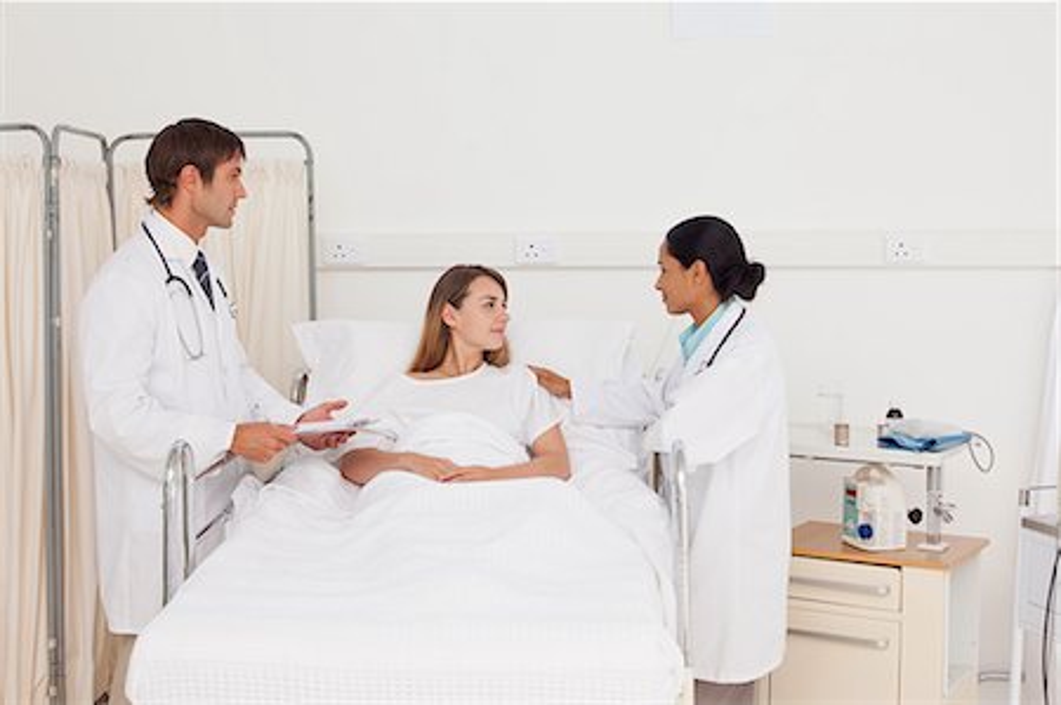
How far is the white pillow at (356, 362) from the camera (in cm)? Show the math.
Edge pixels: (293, 331), (418, 331)
Real size: about 33.2 cm
Apparent size = 418 - 293 = 125 px
Focal length: about 1410 px
Distance = focal length * real size / apparent size = 1410 * 33.2 / 125 = 374.5 cm
